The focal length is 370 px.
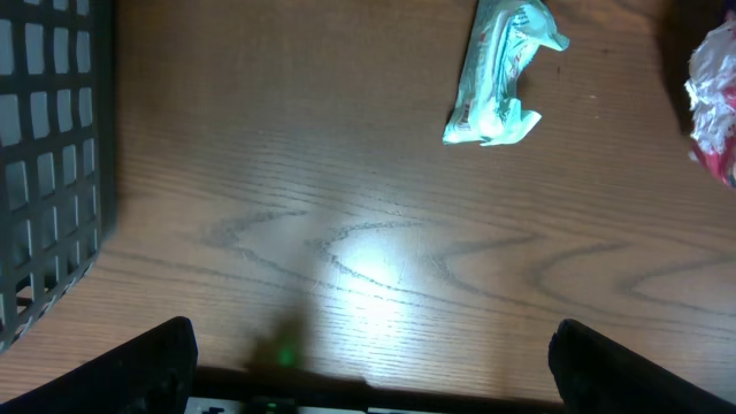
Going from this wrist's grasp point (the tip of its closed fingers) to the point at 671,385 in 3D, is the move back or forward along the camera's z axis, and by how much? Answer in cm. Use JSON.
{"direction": "back", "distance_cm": 3.4}

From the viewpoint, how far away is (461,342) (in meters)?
0.390

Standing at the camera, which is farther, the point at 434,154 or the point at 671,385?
the point at 434,154

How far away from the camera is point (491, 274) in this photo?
36.3 centimetres

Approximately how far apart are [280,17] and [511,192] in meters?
0.242

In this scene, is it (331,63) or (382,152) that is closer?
(331,63)

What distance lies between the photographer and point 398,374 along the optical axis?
40.4cm

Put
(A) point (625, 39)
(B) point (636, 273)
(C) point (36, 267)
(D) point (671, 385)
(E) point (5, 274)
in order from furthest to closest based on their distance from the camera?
(B) point (636, 273)
(A) point (625, 39)
(C) point (36, 267)
(E) point (5, 274)
(D) point (671, 385)

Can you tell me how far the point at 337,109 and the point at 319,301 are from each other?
0.614ft

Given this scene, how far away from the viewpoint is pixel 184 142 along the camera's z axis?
1.043 feet

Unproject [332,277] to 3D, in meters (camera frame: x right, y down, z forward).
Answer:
(-0.037, 0.068, 0.363)

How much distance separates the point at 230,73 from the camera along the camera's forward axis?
30.0 centimetres

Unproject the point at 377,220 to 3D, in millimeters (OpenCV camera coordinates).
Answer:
(6, 11, 343)

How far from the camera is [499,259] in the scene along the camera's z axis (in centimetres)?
35.8

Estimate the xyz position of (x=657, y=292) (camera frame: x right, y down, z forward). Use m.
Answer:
(0.288, 0.086, 0.372)

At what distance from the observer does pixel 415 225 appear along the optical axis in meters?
0.345

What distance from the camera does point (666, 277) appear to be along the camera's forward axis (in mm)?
367

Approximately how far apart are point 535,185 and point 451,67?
12.9 centimetres

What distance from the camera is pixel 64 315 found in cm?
37.6

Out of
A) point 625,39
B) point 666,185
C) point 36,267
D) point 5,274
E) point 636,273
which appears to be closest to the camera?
point 5,274

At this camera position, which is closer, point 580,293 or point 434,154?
point 434,154

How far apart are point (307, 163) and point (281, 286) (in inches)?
5.00

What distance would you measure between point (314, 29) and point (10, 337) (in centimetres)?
28.8

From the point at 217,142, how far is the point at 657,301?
0.452 m

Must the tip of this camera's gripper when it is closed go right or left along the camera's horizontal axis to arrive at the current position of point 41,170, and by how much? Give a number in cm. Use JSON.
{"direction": "left", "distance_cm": 19.8}

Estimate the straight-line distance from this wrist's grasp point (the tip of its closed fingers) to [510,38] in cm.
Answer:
23.6

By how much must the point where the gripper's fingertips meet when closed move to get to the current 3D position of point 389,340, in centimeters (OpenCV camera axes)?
(1.9, 10.5, 29.3)
